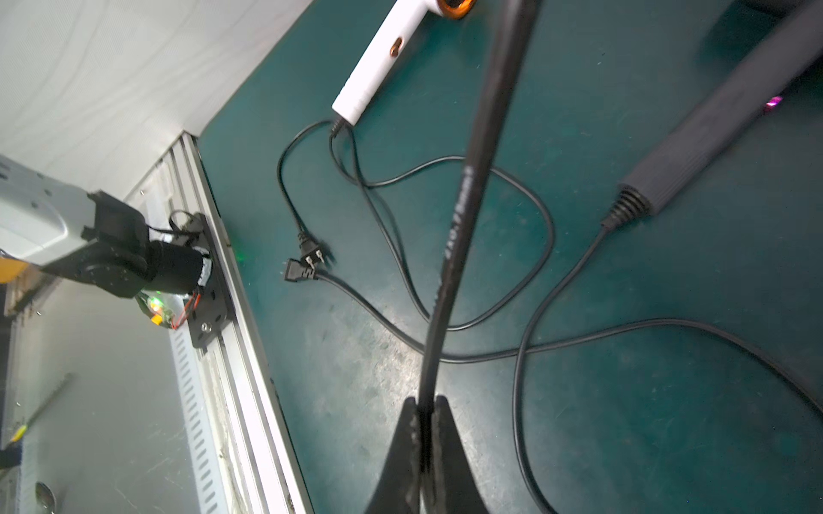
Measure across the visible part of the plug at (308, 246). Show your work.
Physical size ≈ 4.8 cm
Edges: (303, 232), (315, 267)
Apparent size = √((315 − 303)² + (267 − 232)²) = 37 px
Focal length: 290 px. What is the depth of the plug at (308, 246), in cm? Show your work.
Depth = focal length × physical size / apparent size = 290 × 4.8 / 37 = 37.6 cm
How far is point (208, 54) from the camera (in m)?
0.50
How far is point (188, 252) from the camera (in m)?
0.39
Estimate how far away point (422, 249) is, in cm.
30.5
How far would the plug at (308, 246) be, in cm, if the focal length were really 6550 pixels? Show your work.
Depth = focal length × physical size / apparent size = 6550 × 4.8 / 37 = 849.7 cm
